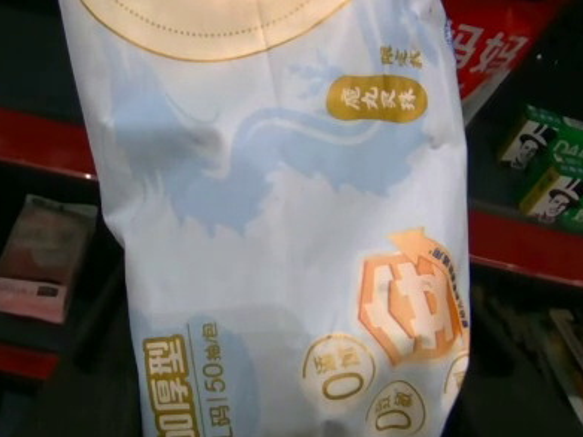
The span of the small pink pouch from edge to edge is 0.115 m.
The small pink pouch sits 0.733 m from the camera.
